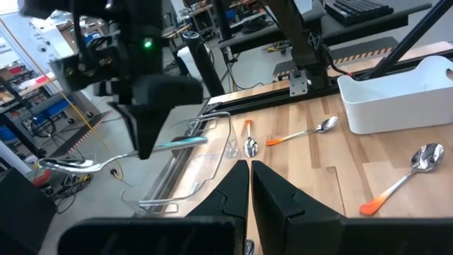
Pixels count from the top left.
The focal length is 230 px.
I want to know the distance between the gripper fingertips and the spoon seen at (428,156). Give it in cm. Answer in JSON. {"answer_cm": 39.1}
